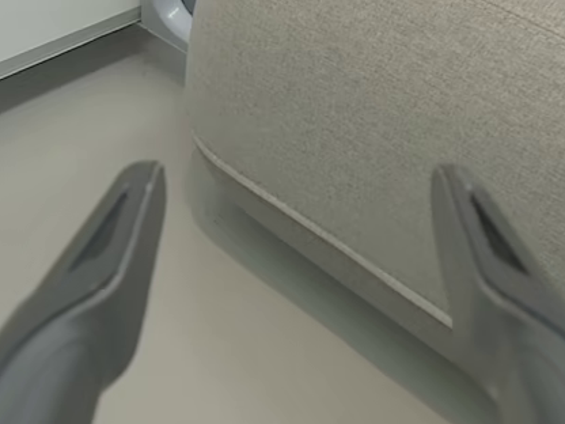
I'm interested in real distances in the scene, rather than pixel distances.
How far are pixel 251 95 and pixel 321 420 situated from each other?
0.860 ft

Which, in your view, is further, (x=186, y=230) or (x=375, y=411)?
(x=186, y=230)

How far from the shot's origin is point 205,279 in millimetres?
613

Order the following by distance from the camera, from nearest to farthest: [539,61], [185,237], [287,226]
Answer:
[539,61]
[287,226]
[185,237]

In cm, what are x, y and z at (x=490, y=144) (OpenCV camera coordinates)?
(12.1, -3.9, 38.0)

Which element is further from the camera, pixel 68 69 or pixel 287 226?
pixel 68 69

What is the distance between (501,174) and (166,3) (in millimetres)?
513

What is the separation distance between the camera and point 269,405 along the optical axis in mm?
542

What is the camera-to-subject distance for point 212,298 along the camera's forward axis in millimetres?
603

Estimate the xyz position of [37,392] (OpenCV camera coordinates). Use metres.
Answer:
(-0.025, 0.018, 0.069)

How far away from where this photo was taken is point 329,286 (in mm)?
628

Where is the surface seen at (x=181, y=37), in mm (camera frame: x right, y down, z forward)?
(-119, -207, 761)

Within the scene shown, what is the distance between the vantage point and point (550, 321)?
79mm

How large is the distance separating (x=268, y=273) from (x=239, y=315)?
0.177 feet

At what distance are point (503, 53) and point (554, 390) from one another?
0.329 metres

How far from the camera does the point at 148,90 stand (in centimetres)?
78.8

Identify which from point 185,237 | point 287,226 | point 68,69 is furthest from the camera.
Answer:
point 68,69

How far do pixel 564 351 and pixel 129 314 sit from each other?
0.052 meters

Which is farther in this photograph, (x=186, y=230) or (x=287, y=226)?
(x=186, y=230)

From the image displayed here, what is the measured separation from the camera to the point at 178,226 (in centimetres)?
64.9

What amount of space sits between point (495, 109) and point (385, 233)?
12.8 cm

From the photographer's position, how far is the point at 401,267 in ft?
1.556

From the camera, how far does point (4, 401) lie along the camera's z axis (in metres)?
0.067
